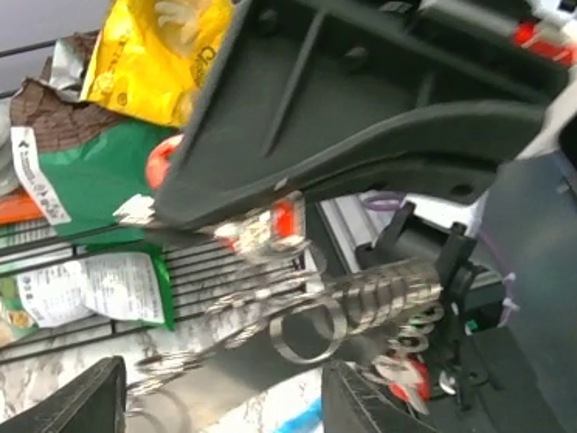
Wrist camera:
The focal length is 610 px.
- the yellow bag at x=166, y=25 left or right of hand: left
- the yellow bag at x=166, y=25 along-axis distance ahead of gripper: 39.3 cm
